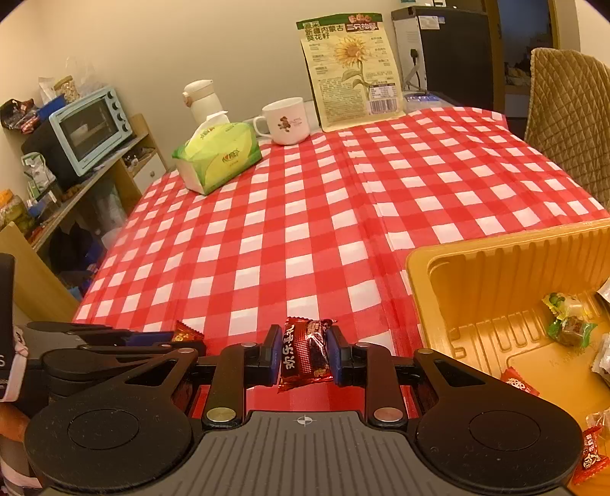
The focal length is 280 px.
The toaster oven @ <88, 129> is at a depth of 855 mm.
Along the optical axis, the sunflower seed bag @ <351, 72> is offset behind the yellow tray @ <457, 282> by 319 mm.
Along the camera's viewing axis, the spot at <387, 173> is 378 mm out.
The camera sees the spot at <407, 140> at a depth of 452 mm.
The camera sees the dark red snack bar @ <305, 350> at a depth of 128 mm.
